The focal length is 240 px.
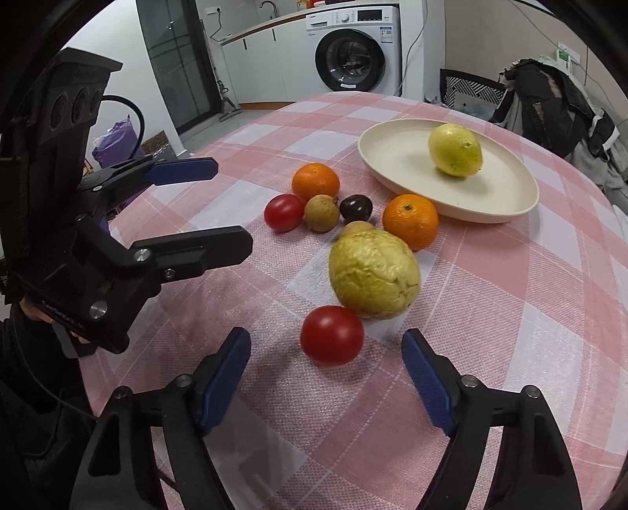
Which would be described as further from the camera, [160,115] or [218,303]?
[160,115]

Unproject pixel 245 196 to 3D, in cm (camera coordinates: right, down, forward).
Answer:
(-8.1, -7.7, 22.7)

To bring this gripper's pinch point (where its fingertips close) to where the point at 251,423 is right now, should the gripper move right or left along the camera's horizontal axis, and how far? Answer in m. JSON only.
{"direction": "left", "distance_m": 0.041}

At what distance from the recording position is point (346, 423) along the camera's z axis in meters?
0.10

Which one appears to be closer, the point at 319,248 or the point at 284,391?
the point at 284,391

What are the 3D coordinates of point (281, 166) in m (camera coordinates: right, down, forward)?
(-0.051, -0.121, 0.254)

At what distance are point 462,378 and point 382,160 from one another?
225 mm

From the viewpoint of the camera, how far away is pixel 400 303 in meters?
0.11

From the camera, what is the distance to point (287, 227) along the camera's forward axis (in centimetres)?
17.9

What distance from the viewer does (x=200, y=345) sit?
13.8 cm

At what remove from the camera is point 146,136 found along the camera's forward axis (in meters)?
1.03

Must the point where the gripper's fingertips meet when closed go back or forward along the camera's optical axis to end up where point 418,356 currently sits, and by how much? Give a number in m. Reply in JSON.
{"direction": "back", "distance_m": 0.038}

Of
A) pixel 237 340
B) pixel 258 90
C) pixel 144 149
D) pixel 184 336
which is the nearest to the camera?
pixel 237 340

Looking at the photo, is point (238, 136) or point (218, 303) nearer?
point (218, 303)

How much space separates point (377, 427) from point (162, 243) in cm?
13.0

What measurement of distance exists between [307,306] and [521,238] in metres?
0.19

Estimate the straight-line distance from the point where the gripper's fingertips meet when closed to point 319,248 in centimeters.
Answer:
7.1

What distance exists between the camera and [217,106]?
1.81 meters

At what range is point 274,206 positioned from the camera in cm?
17.4

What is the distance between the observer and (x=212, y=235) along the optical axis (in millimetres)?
91

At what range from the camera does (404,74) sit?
3.095ft

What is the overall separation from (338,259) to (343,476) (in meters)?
0.11

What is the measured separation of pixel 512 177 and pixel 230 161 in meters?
0.36

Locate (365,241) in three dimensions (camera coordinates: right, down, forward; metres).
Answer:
(0.019, -0.015, 0.113)

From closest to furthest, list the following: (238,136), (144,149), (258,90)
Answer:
(238,136) → (144,149) → (258,90)

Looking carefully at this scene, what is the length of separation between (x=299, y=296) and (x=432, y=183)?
164 millimetres

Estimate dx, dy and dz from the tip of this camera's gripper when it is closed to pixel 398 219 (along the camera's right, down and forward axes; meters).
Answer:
(0.046, -0.070, 0.016)
